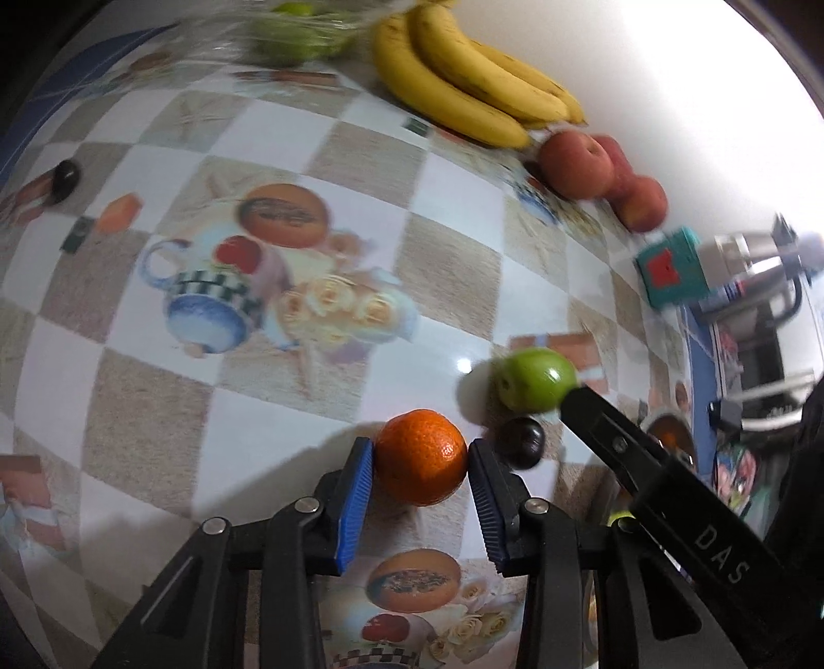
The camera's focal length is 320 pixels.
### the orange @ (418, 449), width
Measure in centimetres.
3.5

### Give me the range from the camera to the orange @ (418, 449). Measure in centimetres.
10.8

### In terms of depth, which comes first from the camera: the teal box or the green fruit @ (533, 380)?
green fruit

